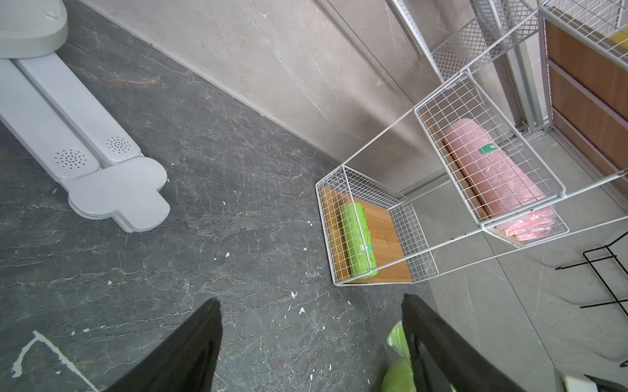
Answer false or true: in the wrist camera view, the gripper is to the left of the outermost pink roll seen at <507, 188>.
true
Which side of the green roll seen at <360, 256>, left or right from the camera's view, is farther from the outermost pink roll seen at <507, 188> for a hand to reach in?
left
